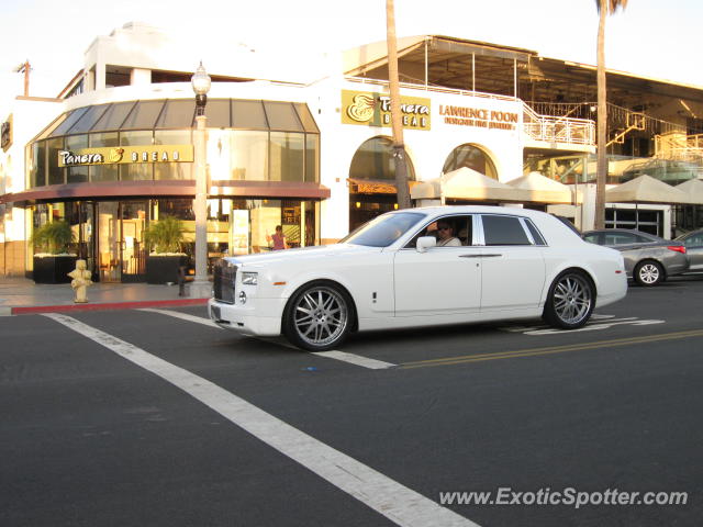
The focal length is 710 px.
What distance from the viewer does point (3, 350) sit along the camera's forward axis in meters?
8.45

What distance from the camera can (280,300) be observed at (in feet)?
25.2

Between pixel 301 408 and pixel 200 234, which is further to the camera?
pixel 200 234

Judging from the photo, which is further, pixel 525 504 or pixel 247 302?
pixel 247 302

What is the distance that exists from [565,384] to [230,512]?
3.64m

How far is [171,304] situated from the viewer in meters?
15.3

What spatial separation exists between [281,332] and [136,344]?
7.10ft

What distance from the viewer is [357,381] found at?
6.35 meters

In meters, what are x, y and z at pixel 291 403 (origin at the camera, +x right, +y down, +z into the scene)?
(-0.47, 1.10, 5.56)

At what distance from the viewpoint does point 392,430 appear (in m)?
4.80

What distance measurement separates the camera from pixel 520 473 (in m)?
3.97

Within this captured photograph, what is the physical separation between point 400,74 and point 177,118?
10.2 m

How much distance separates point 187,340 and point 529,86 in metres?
29.6

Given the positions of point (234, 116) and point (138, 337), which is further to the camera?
point (234, 116)

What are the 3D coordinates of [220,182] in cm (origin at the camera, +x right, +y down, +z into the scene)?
(-409, -252, 2203)

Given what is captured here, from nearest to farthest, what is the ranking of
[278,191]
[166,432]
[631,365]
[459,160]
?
[166,432]
[631,365]
[278,191]
[459,160]

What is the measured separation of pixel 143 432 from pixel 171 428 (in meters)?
0.19

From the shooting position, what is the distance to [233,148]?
22453 mm

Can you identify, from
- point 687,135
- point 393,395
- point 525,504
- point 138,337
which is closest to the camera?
point 525,504

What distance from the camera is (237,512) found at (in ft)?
11.3

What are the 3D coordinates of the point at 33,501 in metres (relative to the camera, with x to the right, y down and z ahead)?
(-1.63, 1.22, 3.62)

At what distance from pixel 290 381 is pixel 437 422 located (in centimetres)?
180

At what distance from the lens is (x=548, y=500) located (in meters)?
3.62
